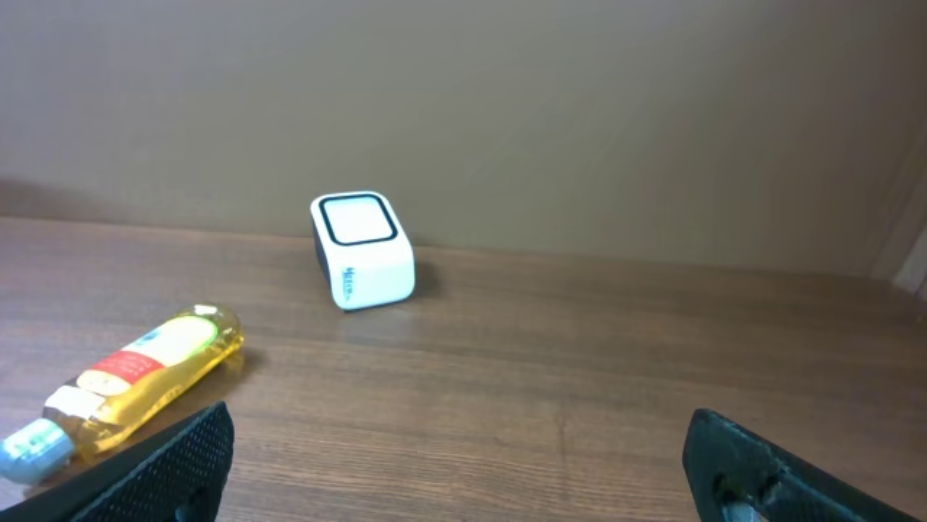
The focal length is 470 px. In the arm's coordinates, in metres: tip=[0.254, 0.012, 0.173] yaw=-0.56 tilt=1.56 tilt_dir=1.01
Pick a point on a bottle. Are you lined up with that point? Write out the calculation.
Bottle: at (105, 403)
Where the gripper would land if lowered straight down: below the image
Offset right in the image: about -0.221 m
Offset up in the image: about 0.157 m
Image right, in the arm's axes = (cos(yaw), sin(yaw)) = (cos(-0.56), sin(-0.56)) = (0.847, -0.531)
Image up, in the arm's axes = (-sin(yaw), cos(yaw)) = (0.531, 0.847)
Move = offset right * image right + offset up * image up = -0.221 * (0.847, -0.531) + 0.157 * (0.531, 0.847) = (-0.104, 0.250) m
Target = tip + move = (0.254, 0.012) + (-0.104, 0.250) = (0.150, 0.262) m
Length of the move = sqrt((-0.104)^2 + 0.250^2) = 0.271 m
Lined up (within 0.02 m)? 0.271 >= 0.02, so no
